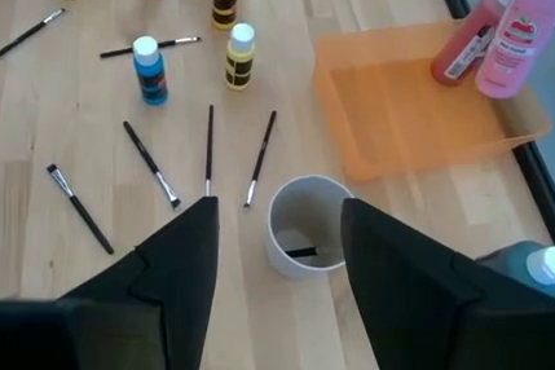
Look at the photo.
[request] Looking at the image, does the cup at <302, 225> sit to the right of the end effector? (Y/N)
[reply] Y
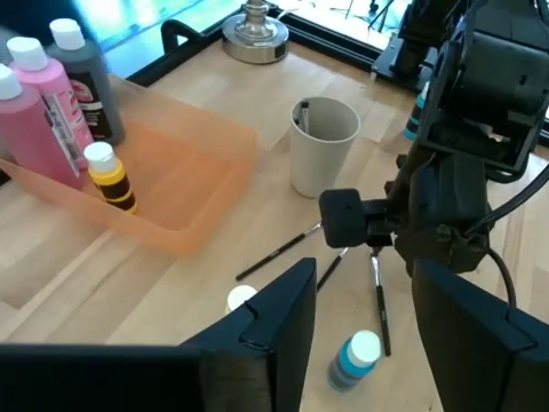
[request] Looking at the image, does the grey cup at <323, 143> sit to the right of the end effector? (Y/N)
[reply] N
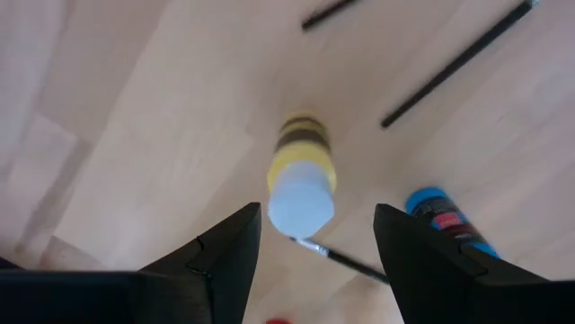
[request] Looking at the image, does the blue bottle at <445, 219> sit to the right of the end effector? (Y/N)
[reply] Y
